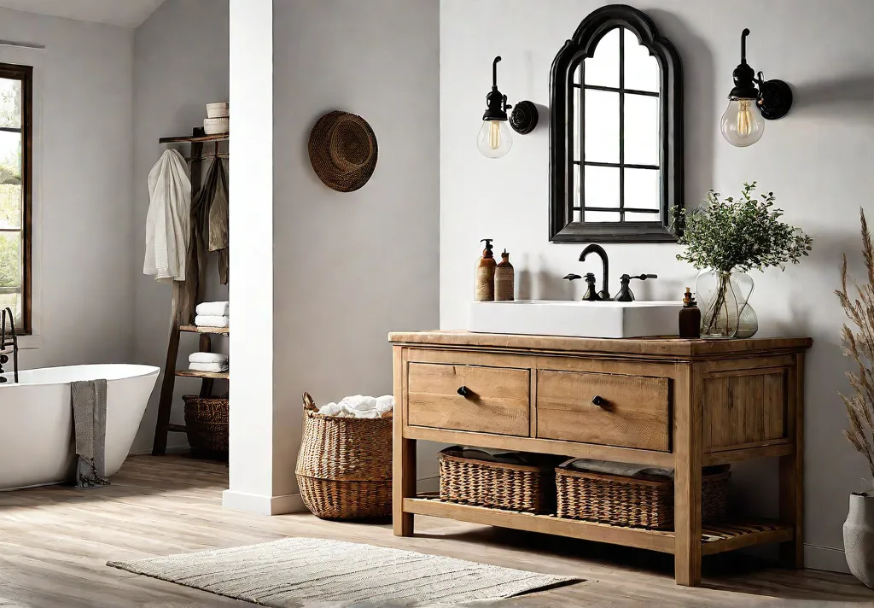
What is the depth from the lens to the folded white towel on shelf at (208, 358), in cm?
601.6
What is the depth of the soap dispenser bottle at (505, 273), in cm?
423.4
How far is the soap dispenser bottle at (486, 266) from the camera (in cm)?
427.3
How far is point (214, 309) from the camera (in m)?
5.969
